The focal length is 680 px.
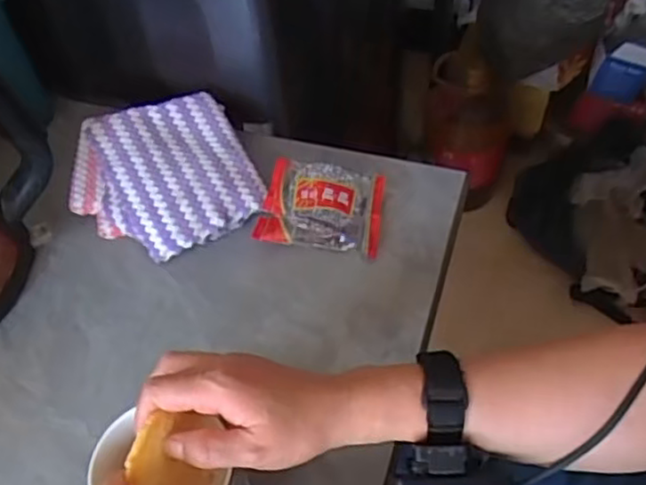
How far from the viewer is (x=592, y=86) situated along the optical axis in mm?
1263

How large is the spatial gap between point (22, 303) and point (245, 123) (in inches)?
11.26

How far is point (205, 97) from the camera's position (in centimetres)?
67.0

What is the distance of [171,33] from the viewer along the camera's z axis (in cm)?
66.8

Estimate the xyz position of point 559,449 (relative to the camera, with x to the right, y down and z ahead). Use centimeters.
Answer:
(14.0, 12.3, 40.9)

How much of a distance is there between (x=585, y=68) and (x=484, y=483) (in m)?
1.09

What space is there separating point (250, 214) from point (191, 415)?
9.94 inches

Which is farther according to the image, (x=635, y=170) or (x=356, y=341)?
(x=635, y=170)

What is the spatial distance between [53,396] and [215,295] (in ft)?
0.49

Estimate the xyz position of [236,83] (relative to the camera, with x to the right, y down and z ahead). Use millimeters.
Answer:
(-89, -163, 701)

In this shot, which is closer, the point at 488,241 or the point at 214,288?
the point at 214,288

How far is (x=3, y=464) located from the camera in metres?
0.52

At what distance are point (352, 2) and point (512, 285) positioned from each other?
24.22 inches

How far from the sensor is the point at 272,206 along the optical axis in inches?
24.39

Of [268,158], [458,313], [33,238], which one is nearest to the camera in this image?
[33,238]

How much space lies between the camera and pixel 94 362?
55.8cm

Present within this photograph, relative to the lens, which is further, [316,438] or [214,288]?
[214,288]

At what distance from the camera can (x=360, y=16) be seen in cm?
128.1

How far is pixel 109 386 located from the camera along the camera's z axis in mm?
546

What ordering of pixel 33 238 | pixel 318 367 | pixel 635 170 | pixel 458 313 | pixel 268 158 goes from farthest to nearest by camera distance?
pixel 458 313
pixel 635 170
pixel 268 158
pixel 33 238
pixel 318 367

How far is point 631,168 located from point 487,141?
25.6cm

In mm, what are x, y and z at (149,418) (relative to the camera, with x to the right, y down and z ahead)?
(-100, 102, 396)

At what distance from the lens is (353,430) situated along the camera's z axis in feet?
1.34
